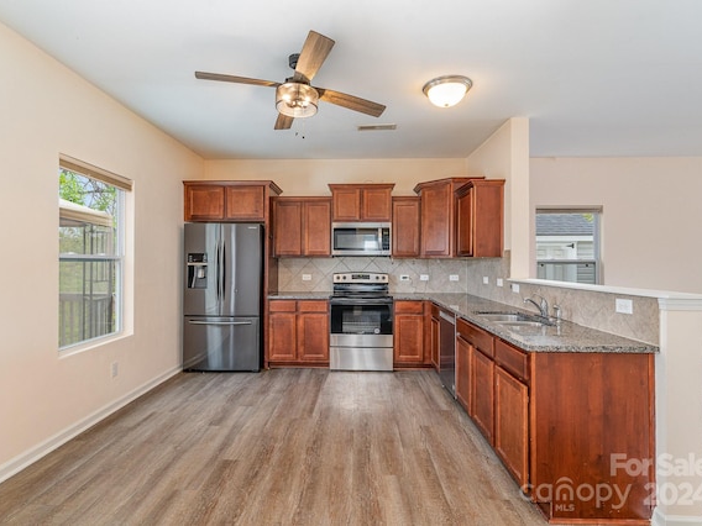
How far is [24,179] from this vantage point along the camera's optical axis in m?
2.15

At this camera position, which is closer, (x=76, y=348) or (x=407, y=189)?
(x=76, y=348)

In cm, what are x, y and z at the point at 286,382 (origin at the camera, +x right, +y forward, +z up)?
(-72, 378, -131)

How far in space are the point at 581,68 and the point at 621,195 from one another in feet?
9.78

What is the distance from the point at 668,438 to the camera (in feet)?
5.73

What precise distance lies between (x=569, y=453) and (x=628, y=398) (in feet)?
1.36

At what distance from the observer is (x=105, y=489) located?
1970 mm

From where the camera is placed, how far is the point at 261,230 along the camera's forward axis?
4.14 m

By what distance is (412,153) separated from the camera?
4.61 m

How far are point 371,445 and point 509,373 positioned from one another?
1103mm

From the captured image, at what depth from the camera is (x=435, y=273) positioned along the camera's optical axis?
190 inches

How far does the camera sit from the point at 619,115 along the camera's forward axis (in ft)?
11.0

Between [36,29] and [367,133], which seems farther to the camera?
[367,133]

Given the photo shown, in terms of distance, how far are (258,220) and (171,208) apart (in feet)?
3.25

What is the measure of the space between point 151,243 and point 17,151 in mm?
1516

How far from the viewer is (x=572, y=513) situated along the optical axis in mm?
1797

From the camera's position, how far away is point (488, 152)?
405 centimetres

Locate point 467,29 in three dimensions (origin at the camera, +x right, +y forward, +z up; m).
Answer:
(0.70, 2.10, 1.41)

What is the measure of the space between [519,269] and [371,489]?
244 cm

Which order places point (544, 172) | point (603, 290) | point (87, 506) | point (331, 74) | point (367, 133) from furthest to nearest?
1. point (544, 172)
2. point (367, 133)
3. point (331, 74)
4. point (603, 290)
5. point (87, 506)

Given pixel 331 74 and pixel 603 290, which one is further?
pixel 331 74

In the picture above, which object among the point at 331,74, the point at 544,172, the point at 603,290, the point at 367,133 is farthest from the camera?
the point at 544,172

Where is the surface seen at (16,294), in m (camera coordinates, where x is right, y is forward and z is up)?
(-2.08, 2.10, -0.19)
